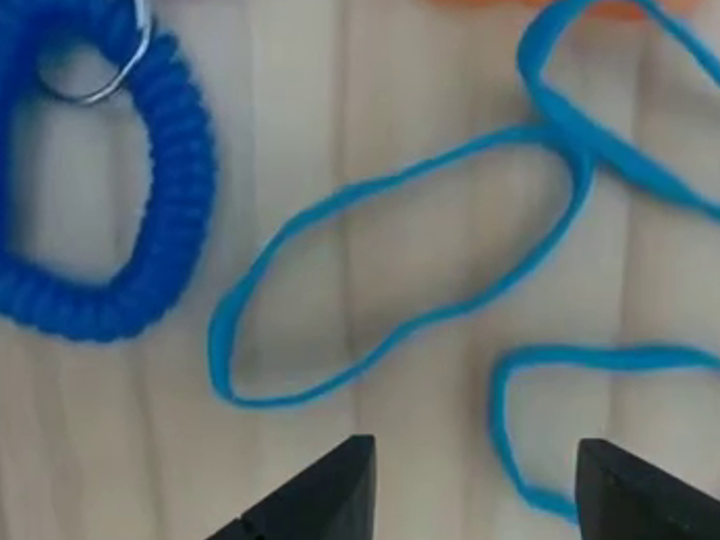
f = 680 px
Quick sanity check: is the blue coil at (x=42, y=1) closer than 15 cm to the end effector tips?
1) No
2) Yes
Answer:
2) Yes
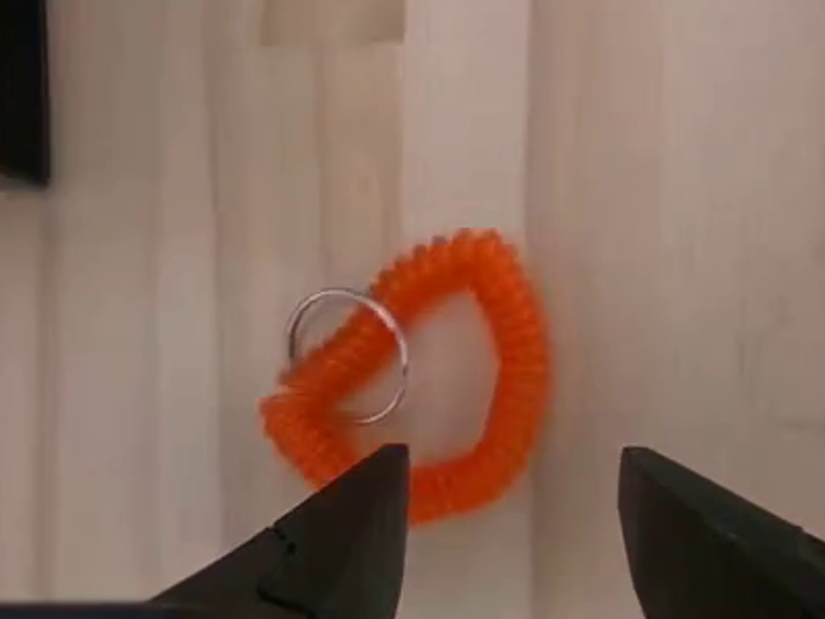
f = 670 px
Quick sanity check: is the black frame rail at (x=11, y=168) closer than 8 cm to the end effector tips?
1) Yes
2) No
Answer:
2) No
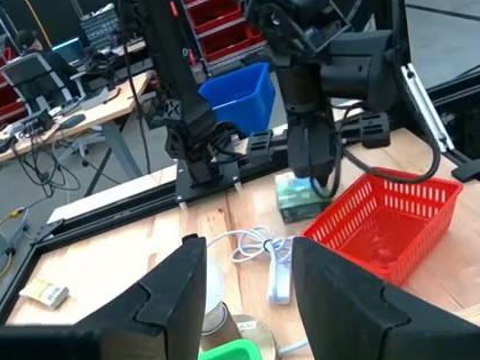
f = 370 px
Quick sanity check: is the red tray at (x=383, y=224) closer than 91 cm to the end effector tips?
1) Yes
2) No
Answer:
1) Yes
